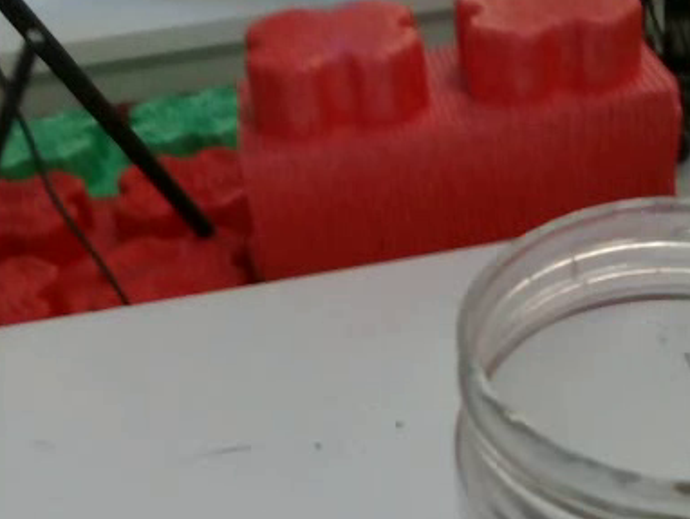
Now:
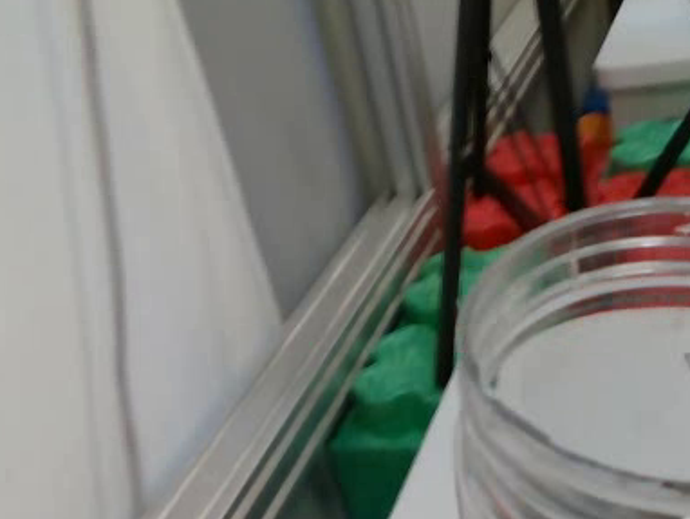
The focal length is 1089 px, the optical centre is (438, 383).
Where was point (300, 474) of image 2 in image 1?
out of view
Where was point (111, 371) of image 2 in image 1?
out of view
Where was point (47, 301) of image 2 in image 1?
out of view
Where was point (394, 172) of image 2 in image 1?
out of view
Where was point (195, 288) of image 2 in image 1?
out of view
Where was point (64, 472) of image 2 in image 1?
out of view
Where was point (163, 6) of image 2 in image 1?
out of view
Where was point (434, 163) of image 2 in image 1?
out of view
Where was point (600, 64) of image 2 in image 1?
out of view
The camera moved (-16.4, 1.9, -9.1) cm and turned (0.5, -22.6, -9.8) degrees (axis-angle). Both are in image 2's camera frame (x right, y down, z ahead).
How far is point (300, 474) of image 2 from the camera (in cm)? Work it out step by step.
Same point in image 1: out of view, so can't triangulate
Depth by eye ≈ 84.3 cm
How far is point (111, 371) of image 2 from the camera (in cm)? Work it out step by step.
Same point in image 1: out of view, so can't triangulate
Depth by eye ≈ 75.9 cm
